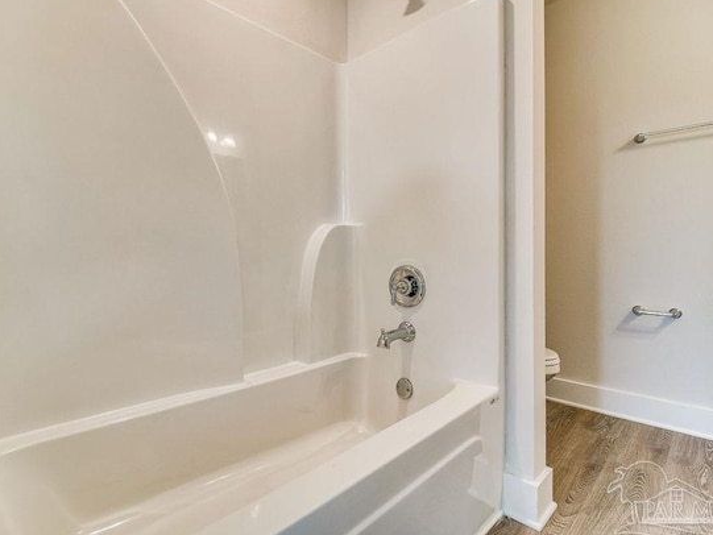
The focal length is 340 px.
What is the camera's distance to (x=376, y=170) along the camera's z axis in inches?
65.6

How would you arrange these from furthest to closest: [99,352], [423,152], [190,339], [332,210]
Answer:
[332,210], [423,152], [190,339], [99,352]

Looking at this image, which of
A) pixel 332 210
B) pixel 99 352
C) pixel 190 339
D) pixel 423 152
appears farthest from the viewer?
pixel 332 210

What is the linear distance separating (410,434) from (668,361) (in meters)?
1.90

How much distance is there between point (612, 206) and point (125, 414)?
263 cm

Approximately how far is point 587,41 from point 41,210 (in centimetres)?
290

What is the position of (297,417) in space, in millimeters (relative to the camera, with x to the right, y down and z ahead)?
(-258, 637, 1450)

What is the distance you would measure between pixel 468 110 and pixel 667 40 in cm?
152

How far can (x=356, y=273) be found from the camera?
1756 mm

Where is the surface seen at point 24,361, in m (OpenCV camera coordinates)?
(-0.93, 0.26, 0.90)

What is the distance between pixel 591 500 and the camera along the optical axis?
1.40 meters

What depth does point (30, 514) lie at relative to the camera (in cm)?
82

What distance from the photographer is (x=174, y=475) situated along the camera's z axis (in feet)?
3.60

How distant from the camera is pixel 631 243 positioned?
82.8 inches

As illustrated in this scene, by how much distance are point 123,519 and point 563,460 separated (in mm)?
1798

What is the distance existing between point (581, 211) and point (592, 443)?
133cm

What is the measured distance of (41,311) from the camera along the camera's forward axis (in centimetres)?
93

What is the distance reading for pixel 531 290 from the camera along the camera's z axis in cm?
128

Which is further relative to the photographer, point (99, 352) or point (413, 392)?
point (413, 392)

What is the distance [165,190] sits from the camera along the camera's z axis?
1158mm

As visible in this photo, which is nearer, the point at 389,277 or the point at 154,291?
the point at 154,291

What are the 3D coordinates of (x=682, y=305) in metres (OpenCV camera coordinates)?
(1.74, 0.20, 1.98)

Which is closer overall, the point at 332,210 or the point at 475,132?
the point at 475,132
